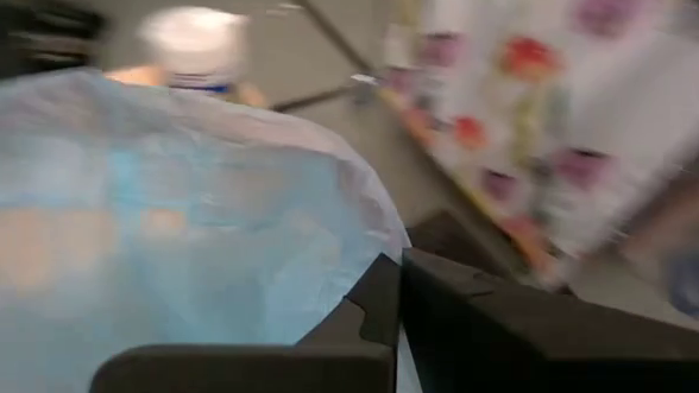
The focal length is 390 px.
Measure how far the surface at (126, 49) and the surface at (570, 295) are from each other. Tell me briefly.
2.46 m

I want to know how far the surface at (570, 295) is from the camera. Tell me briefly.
1.45 m, roughly.

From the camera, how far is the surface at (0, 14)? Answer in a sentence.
That's 0.22 m.

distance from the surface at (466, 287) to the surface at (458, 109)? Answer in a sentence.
That's roughly 1.38 m.

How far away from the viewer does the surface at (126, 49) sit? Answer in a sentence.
That's 2.10 m.

